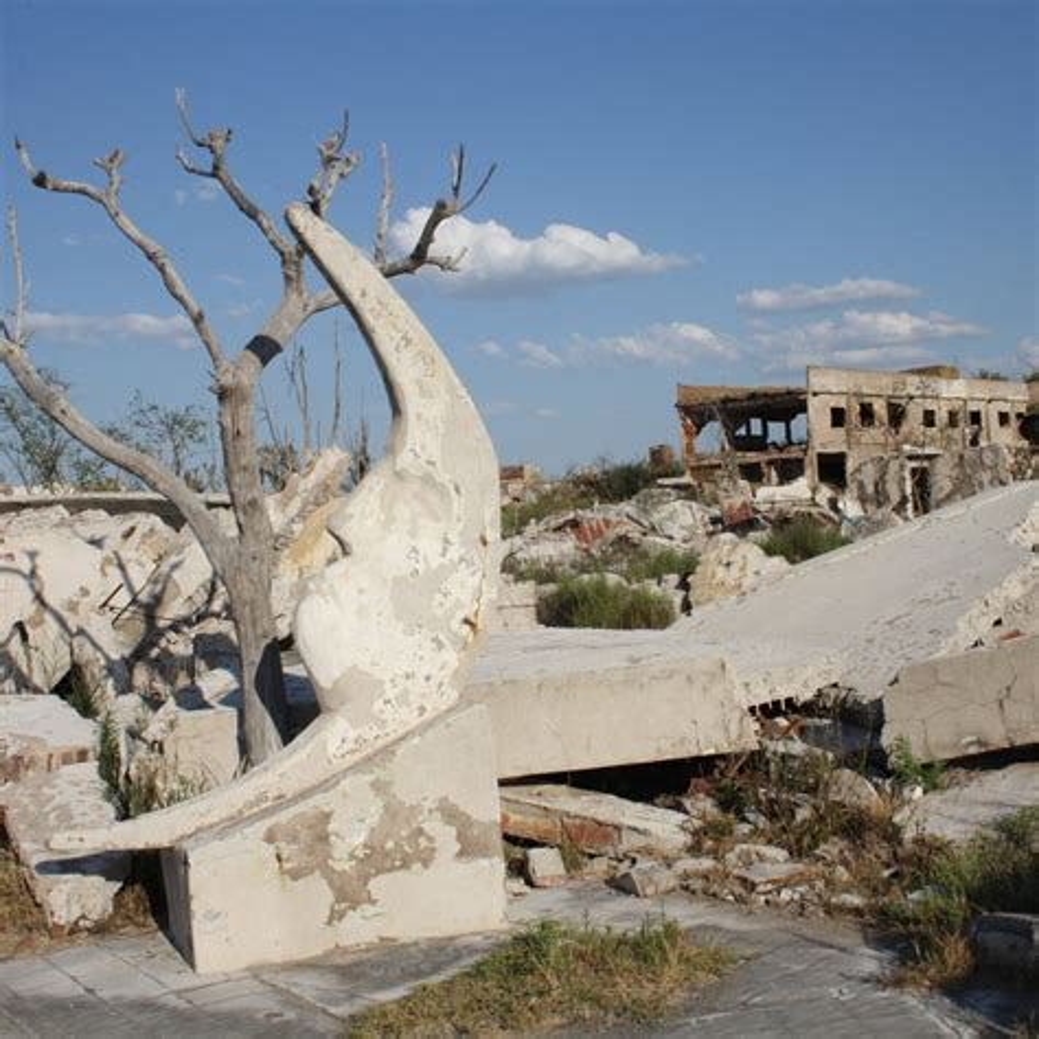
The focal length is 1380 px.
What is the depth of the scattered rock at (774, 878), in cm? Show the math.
Edges: (735, 878), (813, 874)
True size ~ 32.2 cm
Apparent size = sqrt((813 - 735)**2 + (878 - 874)**2) = 78 px
Distance = focal length * true size / apparent size = 1380 * 32.2 / 78 = 569.7 cm
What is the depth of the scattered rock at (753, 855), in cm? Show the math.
Edges: (724, 858), (787, 853)
True size ~ 27.3 cm
Apparent size = sqrt((787 - 724)**2 + (858 - 853)**2) = 63 px
Distance = focal length * true size / apparent size = 1380 * 27.3 / 63 = 598.0 cm
